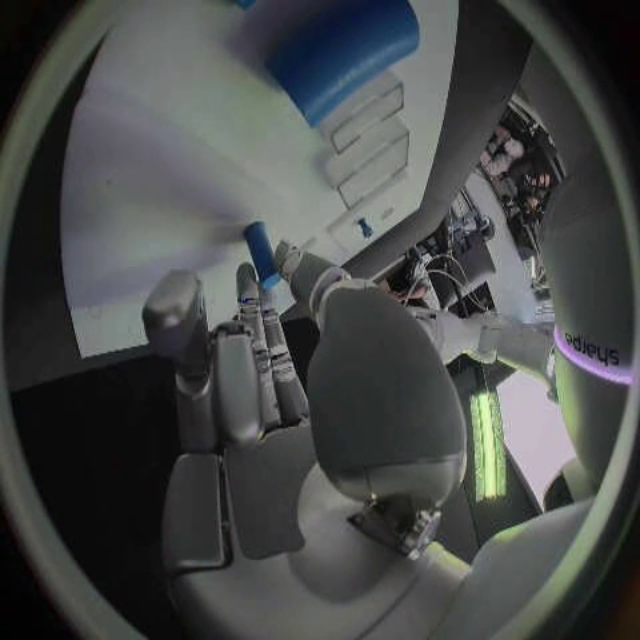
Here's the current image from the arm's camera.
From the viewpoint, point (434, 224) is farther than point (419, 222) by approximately 110 millimetres.
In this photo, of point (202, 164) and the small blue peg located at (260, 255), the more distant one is the small blue peg located at (260, 255).
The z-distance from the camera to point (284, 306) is 396 millimetres.
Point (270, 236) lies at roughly 161 millimetres from the camera.
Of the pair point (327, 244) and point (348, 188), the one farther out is point (327, 244).
